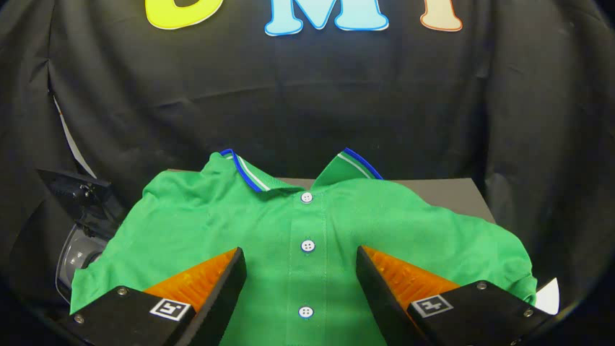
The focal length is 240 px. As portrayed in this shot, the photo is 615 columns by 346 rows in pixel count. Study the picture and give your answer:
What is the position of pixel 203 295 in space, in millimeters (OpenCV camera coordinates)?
(-49, 68, 91)

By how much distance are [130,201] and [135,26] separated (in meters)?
0.845

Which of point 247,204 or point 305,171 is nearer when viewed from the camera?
point 247,204

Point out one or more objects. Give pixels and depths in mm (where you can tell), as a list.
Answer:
- green polo shirt [240,230]: 175 mm
- white scrap [548,298]
- dark flat tabletop [458,196]: 224 mm

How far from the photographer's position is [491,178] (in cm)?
64.3

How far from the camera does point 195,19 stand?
0.512 meters

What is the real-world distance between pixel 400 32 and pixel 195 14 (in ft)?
2.045

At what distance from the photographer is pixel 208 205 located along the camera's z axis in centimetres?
20.2

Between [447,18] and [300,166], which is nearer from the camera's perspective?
[447,18]

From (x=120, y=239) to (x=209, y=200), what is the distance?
0.113 m

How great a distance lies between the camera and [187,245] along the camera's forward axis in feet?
0.552

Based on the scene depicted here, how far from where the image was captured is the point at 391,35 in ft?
1.731

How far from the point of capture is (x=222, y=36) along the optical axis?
1.837 ft

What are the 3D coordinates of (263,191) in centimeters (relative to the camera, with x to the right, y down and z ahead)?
(-3.6, 1.8, 19.5)

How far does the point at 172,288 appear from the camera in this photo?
8.9cm

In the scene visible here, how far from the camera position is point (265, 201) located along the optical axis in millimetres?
195

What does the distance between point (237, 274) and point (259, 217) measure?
63 mm

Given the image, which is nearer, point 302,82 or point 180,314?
point 180,314
